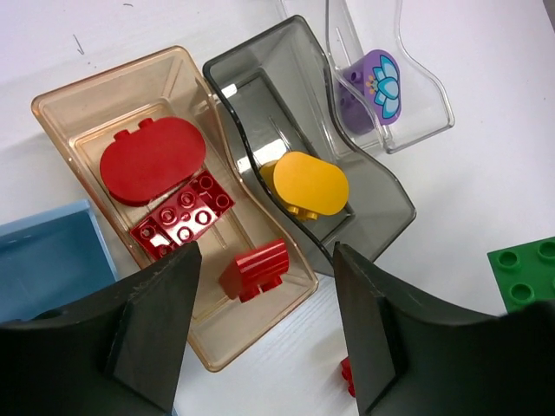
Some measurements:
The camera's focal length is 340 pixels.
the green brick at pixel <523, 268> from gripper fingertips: 11.6 cm
